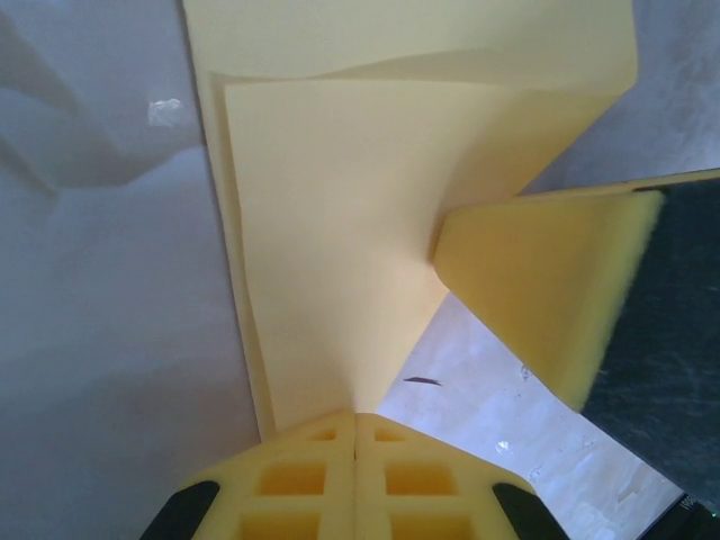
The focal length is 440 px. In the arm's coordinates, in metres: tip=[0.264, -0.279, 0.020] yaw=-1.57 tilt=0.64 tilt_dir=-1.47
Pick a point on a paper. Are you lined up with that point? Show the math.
Paper: pixel (326, 225)
Going straight down, the gripper lands at: (340, 419)
Gap right in the image ≈ -0.002 m
Gap up in the image ≈ 0.045 m
Image right, in the arm's axes = (cos(yaw), sin(yaw)) = (cos(-1.57), sin(-1.57)) = (0.001, -1.000)
Image up, in the arm's axes = (-sin(yaw), cos(yaw)) = (1.000, 0.001)
Move = gap right × image right + gap up × image up = -0.002 × (0.001, -1.000) + 0.045 × (1.000, 0.001) = (0.045, 0.002) m
Goal = tip + move = (0.264, -0.279) + (0.045, 0.002) = (0.309, -0.277) m
Length of the move = √(0.045² + 0.002²) = 0.045 m
Lined up (within 0.02 m)? 0.045 ≥ 0.02, so no
